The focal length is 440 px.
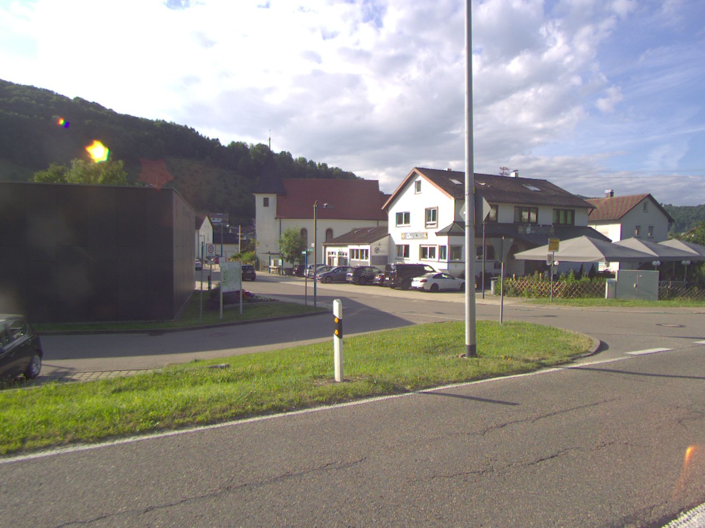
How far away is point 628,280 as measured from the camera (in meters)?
24.5

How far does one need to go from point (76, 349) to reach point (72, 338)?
219 centimetres

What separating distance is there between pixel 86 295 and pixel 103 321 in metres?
2.05

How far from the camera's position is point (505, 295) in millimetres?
26543

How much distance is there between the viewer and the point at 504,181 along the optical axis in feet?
141

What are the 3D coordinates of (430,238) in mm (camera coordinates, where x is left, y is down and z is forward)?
(-6782, -2138, 38967)

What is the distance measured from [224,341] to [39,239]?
10.5m

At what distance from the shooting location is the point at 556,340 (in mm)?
9407

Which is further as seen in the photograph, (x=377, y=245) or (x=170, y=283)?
(x=377, y=245)

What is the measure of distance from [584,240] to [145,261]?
25053mm

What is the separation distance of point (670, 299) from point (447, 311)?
11.6 m

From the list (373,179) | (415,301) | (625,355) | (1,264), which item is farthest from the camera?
(373,179)

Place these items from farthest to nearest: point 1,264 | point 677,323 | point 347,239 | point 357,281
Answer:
point 347,239, point 357,281, point 1,264, point 677,323

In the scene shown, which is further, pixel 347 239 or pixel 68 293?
pixel 347 239

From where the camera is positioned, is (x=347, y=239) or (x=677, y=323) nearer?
(x=677, y=323)

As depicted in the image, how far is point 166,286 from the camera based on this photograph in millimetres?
19346

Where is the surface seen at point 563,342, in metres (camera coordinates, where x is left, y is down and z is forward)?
(-4.27, 1.53, 9.23)

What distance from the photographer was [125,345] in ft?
42.6

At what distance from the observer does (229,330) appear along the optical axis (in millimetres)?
15344

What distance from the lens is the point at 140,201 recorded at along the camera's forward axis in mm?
18840

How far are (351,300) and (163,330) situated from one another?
10.3 m

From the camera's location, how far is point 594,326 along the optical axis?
42.1 feet

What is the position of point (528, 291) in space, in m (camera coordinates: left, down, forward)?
(-10.77, 1.60, 27.87)
